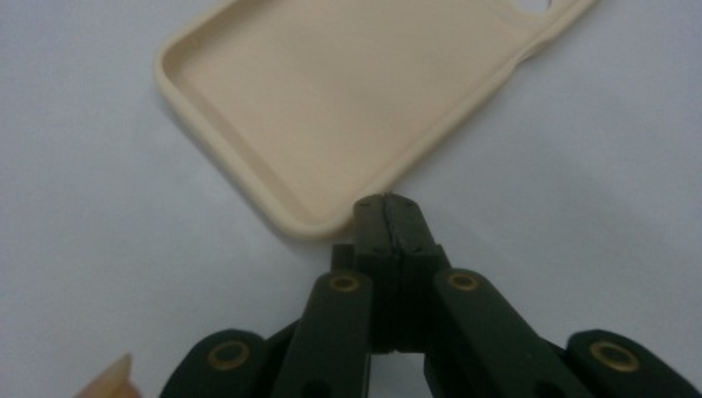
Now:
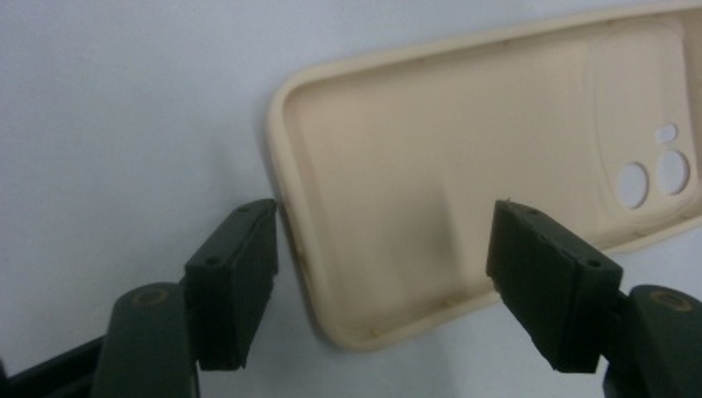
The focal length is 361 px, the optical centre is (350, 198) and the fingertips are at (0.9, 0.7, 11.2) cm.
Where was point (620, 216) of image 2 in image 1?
[533, 23]
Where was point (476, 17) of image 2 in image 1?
out of view
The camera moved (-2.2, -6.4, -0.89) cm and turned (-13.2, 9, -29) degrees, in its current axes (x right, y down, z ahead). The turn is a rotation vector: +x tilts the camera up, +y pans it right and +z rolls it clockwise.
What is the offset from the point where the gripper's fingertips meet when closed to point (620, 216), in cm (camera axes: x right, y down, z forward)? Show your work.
In image 1: (533, 23)
Lens distortion: small
With the camera's turn undone = (533, 23) rotated by (13.2, -9, 29) degrees = (566, 38)
Disparity in y = 38 − 216 = -178 px
Pixels from centre = 38 − 198 = -160 px
Depth = (focal length × move down − pixels from centre × move ahead) / disparity = (361 × (-6.4) − (-160) × (-0.89)) / (-178) = (-2310.4 − 142.4) / (-178) = -2452.8 / (-178) = 13.8 cm
Right of the camera = (x − centre x) × depth / focal length = (620 − 350) × 13.8 / 361 = 10.3 cm
Down from the camera = (y − centre y) × depth / focal length = (216 − 198) × 13.8 / 361 = 0.7 cm
Offset = (right, down, depth) − fingertips = (10.3, 0.7, 13.8) − (0.9, 0.7, 11.2) = (9.4, 0.0, 2.6) cm
Between the fingers? no
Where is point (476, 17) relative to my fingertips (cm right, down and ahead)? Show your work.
In image 1: out of view, so can't triangulate
Depth by eye ≈ 11.8 cm
Right of the camera = (x − centre x) × depth / focal length = (476 − 350) × 11.8 / 361 = 4.1 cm
Down from the camera = (y − centre y) × depth / focal length = (17 − 198) × 11.8 / 361 = -5.9 cm
Offset = (right, down, depth) − fingertips = (4.1, -5.9, 11.8) − (0.9, 0.7, 11.2) = (3.2, -6.6, 0.6) cm
Between the fingers? no
